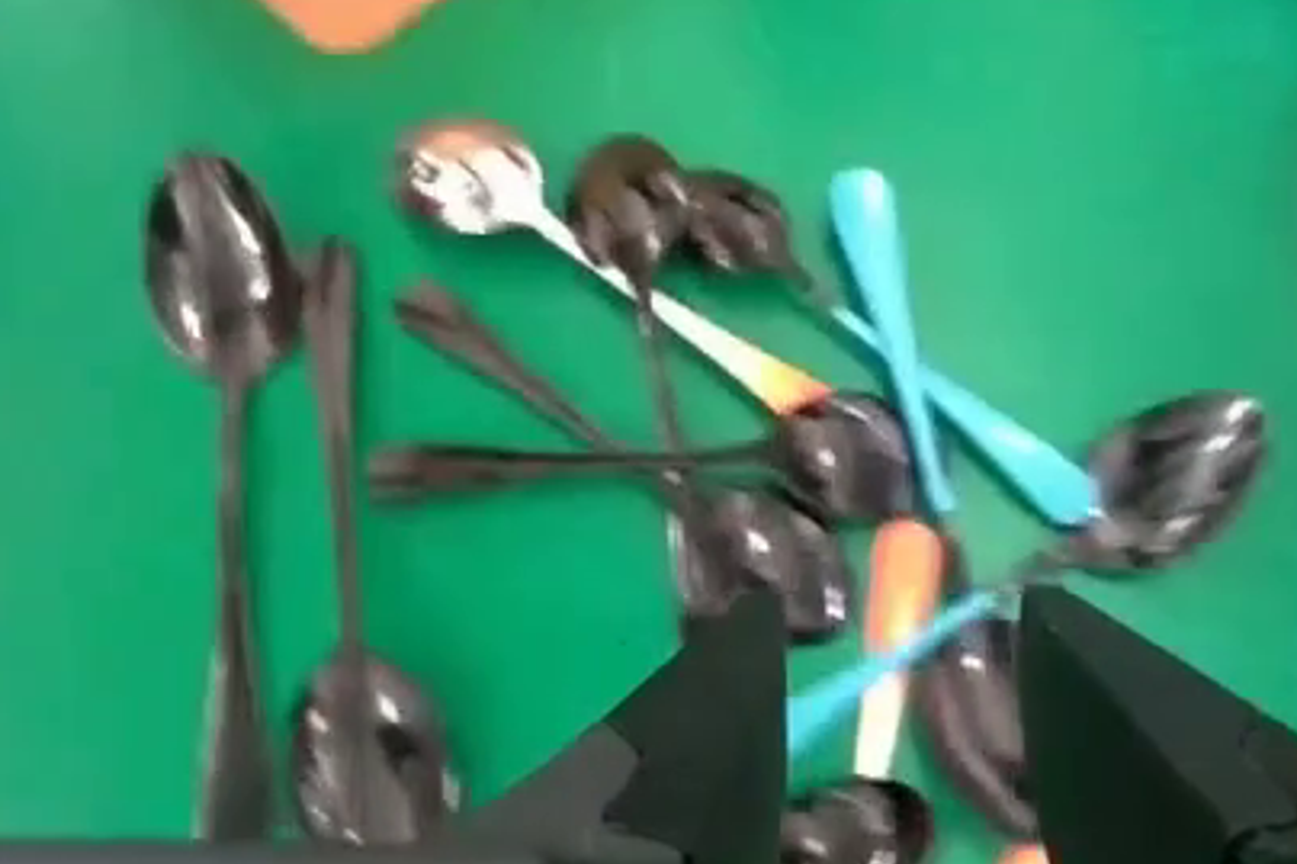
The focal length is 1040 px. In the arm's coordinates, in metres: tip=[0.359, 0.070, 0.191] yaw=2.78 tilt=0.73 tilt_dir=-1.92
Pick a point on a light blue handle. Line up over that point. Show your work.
Light blue handle: pixel (820, 708)
Spot straight below the gripper: (839, 772)
Error right in the image ~ -0.005 m
Error up in the image ~ 0.017 m
Image right, in the arm's axes = (cos(yaw), sin(yaw)) = (cos(2.78), sin(2.78)) = (-0.935, 0.354)
Image up, in the arm's axes = (-sin(yaw), cos(yaw)) = (-0.354, -0.935)
Move = error right * image right + error up * image up = -0.005 * (-0.935, 0.354) + 0.017 * (-0.354, -0.935) = (-0.001, -0.018) m
New position = tip + move = (0.359, 0.070) + (-0.001, -0.018) = (0.358, 0.052) m
Distance to move = sqrt((-0.001)**2 + (-0.018)**2) = 0.018 m
Lined up before moving (within 0.02 m)? 0.018 < 0.02, so yes
